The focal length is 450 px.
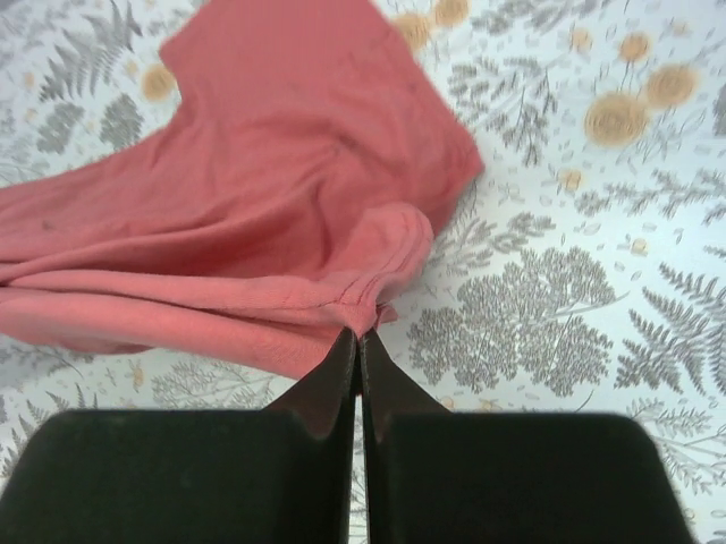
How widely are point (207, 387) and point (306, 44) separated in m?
0.324

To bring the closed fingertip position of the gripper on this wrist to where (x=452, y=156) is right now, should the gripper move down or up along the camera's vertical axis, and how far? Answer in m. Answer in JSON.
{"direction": "up", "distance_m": 0.109}

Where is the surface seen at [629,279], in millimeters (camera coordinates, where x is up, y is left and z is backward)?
(-2, -186, -309)

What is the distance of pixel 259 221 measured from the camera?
31.4 centimetres

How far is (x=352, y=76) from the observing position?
0.377m

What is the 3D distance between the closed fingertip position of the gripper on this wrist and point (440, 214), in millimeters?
205

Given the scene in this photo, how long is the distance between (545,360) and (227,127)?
327mm

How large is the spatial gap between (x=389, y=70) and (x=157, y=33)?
0.271 metres

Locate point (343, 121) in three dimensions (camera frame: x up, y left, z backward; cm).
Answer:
(12.3, 1.6, -35.2)

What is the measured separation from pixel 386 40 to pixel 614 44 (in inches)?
6.93

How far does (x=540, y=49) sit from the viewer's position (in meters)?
0.341

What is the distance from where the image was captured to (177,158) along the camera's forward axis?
1.285 feet

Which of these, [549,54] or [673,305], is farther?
[549,54]

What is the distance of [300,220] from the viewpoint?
315mm

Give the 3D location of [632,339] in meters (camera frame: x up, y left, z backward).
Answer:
(-0.043, -0.186, -0.306)

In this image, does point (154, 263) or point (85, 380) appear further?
point (85, 380)

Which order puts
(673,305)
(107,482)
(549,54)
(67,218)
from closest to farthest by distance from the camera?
(107,482) → (673,305) → (549,54) → (67,218)

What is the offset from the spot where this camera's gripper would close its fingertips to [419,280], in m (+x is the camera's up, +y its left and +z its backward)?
(0.016, -0.046, -0.206)

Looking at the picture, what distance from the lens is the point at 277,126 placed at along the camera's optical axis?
375mm

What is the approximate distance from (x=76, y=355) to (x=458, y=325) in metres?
0.392

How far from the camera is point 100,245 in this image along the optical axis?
1.136 ft

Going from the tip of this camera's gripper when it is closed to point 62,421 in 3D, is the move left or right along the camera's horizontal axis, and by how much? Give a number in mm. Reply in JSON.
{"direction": "left", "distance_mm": 22}

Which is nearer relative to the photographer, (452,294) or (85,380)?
(452,294)

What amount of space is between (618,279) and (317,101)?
27.3 centimetres

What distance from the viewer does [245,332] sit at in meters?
0.213

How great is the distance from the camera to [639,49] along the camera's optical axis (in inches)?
12.59

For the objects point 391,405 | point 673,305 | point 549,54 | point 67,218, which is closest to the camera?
point 391,405
